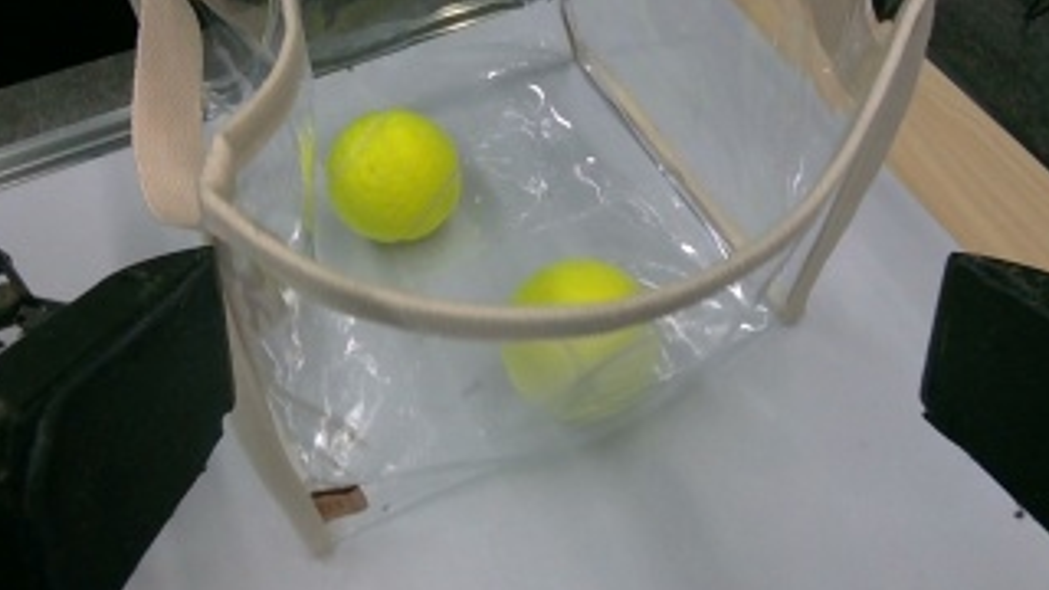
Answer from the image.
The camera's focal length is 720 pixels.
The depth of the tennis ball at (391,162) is 0.331m.
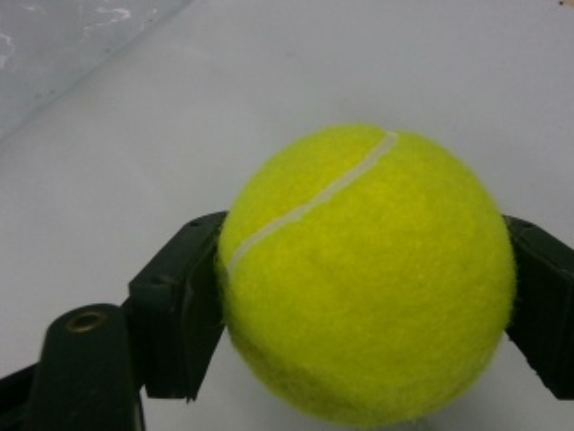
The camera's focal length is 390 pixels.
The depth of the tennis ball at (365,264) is 0.067m.
